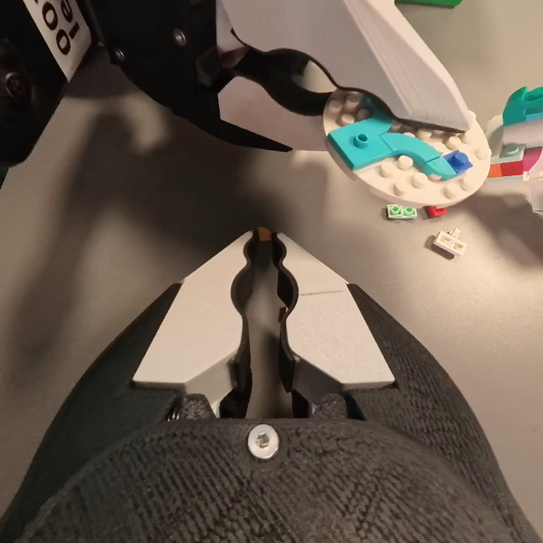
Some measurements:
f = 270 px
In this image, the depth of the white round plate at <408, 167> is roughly 8.8 cm.
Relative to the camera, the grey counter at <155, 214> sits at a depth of 15.5 cm.
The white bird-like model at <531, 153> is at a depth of 12.8 cm.
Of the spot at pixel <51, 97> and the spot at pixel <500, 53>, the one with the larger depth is the spot at pixel <500, 53>.
